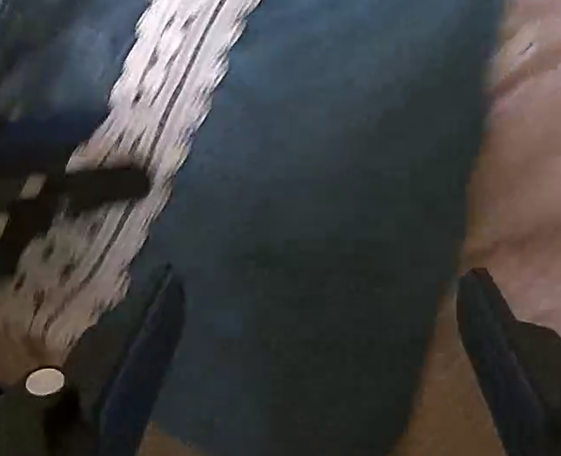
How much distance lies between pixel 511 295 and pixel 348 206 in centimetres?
5.8

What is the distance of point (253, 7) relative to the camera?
232 millimetres

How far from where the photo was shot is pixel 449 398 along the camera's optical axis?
0.14m

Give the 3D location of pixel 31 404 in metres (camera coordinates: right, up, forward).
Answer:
(-0.039, -0.028, 0.074)

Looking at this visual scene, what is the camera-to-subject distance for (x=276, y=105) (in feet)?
0.65

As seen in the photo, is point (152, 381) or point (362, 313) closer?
point (152, 381)

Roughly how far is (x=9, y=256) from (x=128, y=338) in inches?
3.54

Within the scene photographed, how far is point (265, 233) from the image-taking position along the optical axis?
17.9 cm

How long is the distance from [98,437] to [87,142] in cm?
18.8

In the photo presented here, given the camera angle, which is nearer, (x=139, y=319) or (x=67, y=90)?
(x=139, y=319)

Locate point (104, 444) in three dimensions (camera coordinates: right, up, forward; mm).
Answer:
(-27, -33, 74)

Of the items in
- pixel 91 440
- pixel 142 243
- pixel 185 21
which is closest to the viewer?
pixel 91 440

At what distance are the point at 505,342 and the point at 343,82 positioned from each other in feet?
0.42

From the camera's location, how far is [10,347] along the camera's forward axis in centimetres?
23.2

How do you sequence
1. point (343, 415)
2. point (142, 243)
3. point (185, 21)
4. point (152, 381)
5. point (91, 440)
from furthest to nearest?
point (185, 21) > point (142, 243) > point (343, 415) > point (152, 381) > point (91, 440)

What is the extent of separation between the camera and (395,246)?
15.7 cm

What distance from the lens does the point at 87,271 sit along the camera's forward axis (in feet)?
0.68

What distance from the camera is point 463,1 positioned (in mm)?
187

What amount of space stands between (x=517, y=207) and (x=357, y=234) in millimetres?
50

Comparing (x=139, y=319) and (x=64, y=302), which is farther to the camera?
(x=64, y=302)

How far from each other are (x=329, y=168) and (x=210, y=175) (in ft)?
0.16

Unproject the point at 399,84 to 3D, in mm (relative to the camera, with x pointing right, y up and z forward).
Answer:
(42, 50, 179)

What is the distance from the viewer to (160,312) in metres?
0.10
